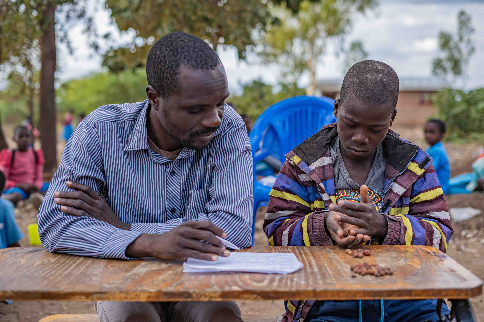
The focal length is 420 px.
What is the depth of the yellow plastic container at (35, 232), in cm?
456.2
